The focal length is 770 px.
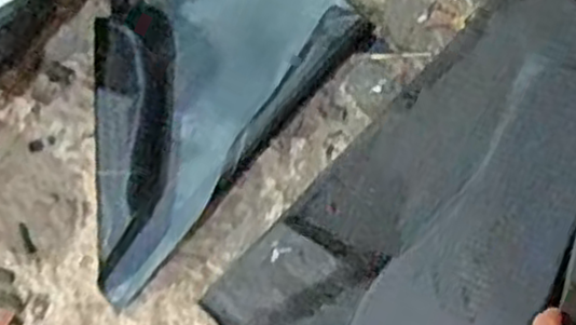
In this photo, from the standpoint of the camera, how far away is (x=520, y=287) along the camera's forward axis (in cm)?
48.6

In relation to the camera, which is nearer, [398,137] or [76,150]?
[398,137]

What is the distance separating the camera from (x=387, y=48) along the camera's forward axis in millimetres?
579

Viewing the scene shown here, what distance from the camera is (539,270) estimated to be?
0.48 metres

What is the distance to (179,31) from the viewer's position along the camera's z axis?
61.3 centimetres

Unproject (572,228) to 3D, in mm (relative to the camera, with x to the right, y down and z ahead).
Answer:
(186, 44, 489)

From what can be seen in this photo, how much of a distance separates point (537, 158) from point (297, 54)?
0.20 m

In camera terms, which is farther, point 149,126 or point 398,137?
point 149,126

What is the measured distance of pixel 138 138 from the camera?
0.58m

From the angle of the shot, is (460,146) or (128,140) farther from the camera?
(128,140)

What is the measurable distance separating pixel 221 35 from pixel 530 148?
250 millimetres

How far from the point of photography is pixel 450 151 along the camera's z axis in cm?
51.8

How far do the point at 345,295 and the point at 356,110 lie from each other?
5.53 inches

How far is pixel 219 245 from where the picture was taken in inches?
22.52

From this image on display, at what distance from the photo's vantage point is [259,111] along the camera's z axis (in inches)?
22.90

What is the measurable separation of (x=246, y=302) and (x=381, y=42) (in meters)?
0.21

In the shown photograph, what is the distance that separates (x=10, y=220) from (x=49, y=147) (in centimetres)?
6.0

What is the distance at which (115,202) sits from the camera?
1.882 ft

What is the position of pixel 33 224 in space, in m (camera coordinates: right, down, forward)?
(-0.182, 0.044, 0.612)

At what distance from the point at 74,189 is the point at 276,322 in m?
0.20

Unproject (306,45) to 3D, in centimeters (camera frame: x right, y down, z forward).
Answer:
(1.5, -8.7, 58.2)
